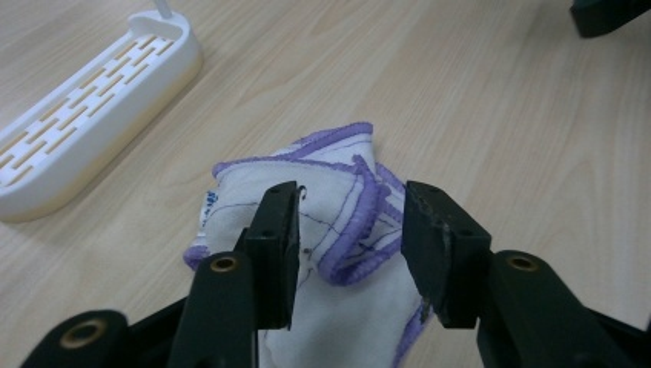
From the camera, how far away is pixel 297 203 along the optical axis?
9.5 centimetres

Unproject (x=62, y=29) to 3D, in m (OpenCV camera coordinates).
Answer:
(-0.225, -0.132, 0.282)

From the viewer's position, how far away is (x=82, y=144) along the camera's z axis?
7.12 inches

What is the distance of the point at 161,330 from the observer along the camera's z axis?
0.064m

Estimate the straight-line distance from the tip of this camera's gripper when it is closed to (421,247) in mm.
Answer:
32

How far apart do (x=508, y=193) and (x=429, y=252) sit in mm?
113

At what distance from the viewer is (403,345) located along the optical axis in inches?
5.31

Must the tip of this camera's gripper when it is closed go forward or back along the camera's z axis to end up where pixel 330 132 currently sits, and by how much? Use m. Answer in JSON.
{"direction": "forward", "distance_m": 0.063}

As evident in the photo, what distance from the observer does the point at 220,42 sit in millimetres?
256

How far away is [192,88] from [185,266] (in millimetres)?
128

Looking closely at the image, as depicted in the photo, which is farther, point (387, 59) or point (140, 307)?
point (387, 59)

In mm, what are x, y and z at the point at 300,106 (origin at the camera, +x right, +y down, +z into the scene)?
(-16, -50, 213)

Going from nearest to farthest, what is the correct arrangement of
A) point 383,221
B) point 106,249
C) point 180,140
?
point 383,221, point 106,249, point 180,140

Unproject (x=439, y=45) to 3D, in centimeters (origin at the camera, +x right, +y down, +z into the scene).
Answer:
(8.1, -9.9, 23.6)

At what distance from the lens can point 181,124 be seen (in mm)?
212

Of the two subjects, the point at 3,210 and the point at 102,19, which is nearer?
the point at 3,210

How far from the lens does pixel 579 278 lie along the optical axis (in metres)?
0.146

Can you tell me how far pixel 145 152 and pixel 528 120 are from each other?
231mm

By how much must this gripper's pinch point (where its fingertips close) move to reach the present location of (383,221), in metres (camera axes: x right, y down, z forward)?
(0.016, 0.009, 0.033)

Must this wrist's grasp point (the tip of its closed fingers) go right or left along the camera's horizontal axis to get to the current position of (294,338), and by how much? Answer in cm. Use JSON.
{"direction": "left", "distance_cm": 2.2}

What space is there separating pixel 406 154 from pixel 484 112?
0.191ft

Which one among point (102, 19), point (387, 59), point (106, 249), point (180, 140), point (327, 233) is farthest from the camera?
point (102, 19)

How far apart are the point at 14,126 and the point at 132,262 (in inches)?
4.89

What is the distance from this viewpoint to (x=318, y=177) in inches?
5.21

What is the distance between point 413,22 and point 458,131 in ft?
0.359

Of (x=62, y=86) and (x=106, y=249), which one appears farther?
(x=62, y=86)

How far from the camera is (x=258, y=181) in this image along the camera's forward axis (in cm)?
13.3
